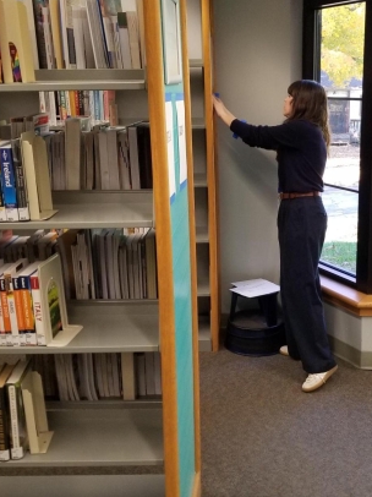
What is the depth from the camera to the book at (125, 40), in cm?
182.7
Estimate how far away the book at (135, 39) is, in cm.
182.7
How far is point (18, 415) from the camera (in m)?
1.755
